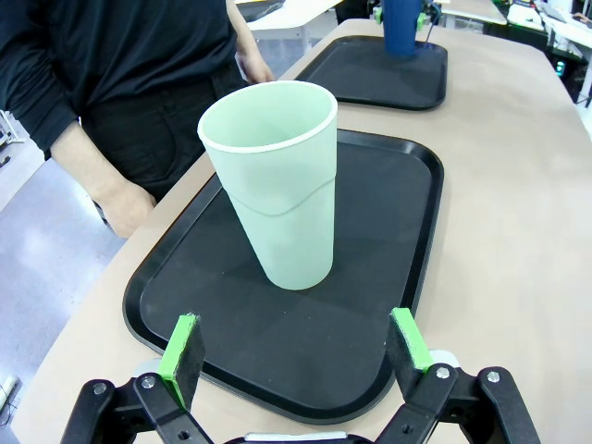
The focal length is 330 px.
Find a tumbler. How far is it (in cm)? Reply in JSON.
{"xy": [275, 181], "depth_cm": 18.8}
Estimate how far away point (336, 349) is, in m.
0.255
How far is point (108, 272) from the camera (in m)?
0.341
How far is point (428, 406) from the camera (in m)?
0.076
